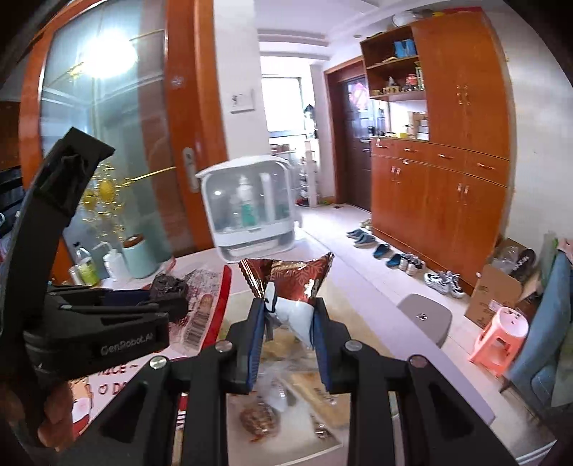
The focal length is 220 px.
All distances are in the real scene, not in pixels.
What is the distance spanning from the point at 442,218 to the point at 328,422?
170.8 centimetres

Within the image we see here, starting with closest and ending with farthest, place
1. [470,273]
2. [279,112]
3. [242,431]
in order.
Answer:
[242,431], [470,273], [279,112]

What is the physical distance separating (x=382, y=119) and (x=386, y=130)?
208mm

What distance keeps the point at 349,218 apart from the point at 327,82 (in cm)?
202.2

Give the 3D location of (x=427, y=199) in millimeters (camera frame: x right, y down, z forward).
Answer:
(1125, -379, 1468)

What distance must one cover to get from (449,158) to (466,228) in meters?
0.51

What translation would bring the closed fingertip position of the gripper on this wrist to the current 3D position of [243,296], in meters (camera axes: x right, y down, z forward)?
(-0.085, 0.059, 0.276)

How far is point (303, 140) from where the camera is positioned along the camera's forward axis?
10.386 ft

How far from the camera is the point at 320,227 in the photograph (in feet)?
8.63

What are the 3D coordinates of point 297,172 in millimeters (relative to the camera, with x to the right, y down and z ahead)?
(159, -1140, 3253)

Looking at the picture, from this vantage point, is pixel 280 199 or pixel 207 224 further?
pixel 207 224

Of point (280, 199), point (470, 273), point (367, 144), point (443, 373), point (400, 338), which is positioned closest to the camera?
point (443, 373)

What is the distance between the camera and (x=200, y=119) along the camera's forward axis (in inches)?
23.63

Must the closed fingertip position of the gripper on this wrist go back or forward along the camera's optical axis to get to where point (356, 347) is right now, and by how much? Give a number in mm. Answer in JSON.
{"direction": "back", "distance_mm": 54}

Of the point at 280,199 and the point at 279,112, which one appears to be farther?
the point at 279,112

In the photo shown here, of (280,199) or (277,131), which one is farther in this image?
(277,131)

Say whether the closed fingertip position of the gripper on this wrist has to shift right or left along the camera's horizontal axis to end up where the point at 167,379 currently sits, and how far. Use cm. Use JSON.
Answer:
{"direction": "left", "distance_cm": 4.3}

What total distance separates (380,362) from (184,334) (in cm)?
14.9

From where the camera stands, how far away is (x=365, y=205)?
2967 mm

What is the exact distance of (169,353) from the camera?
1.197 ft

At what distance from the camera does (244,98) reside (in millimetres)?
611

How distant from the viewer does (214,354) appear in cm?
7.2

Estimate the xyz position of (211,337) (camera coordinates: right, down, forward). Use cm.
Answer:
(-5.8, 7.0, 15.2)

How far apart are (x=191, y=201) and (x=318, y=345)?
749 millimetres

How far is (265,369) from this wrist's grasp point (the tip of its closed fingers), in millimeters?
209

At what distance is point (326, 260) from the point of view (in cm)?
12.9

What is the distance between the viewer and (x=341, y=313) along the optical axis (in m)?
0.38
